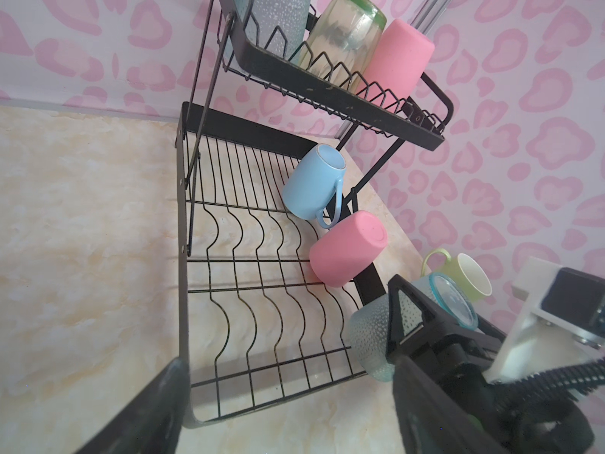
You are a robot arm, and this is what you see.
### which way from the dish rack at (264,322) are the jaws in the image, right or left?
right

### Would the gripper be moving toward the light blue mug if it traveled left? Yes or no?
no

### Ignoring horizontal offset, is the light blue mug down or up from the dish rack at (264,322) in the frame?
up

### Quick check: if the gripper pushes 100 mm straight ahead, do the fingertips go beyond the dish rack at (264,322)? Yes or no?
no

